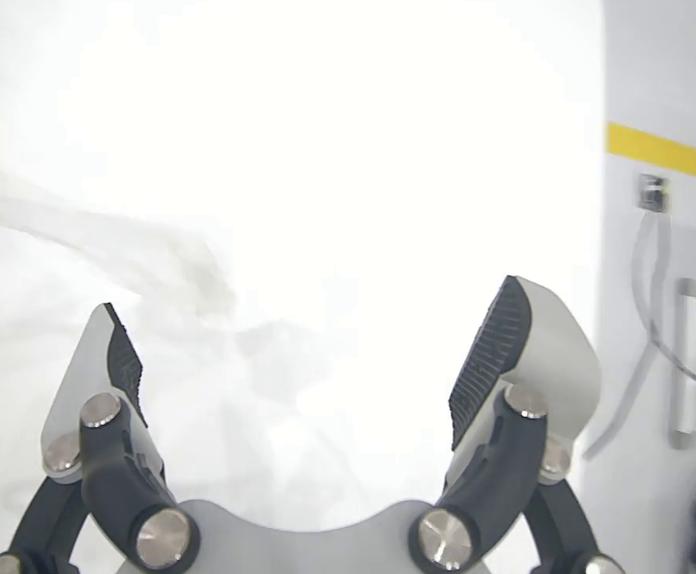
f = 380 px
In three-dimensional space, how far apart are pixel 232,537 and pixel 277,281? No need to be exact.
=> Close to 7 inches.
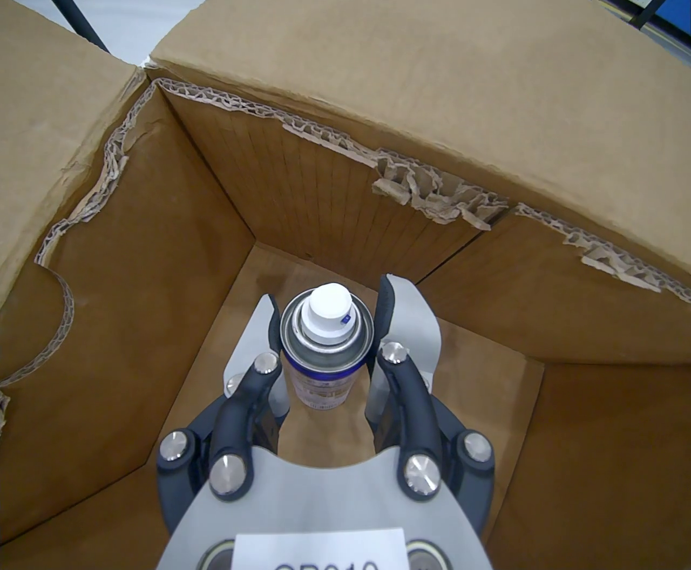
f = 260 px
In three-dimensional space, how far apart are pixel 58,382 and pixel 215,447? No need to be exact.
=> Close to 4 inches.
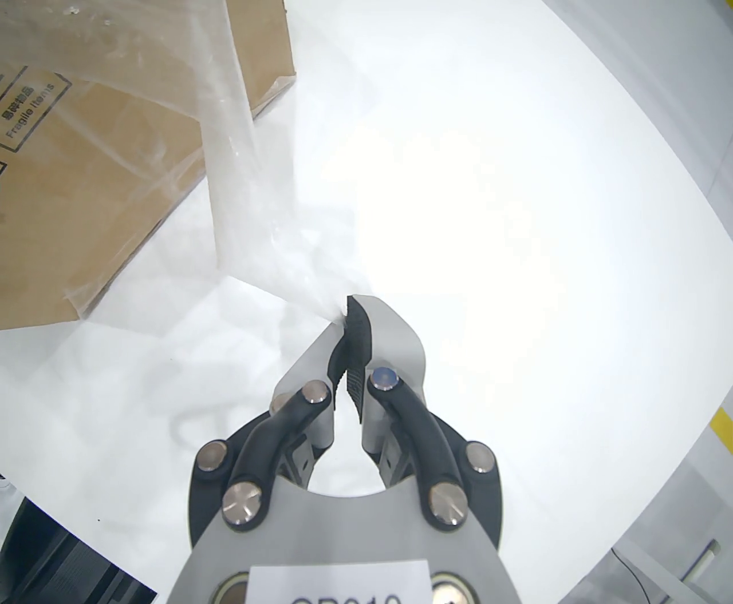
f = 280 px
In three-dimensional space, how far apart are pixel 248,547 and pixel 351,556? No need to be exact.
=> Close to 1 inch.
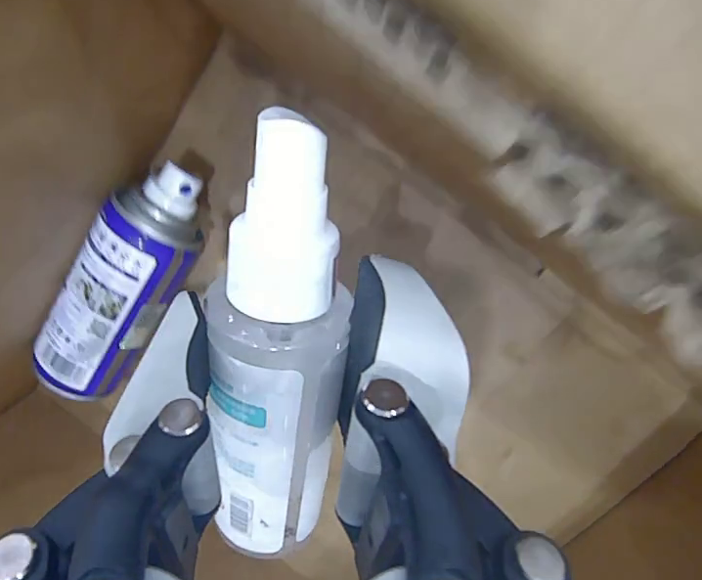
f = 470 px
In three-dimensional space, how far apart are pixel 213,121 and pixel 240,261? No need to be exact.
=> Close to 5 inches.
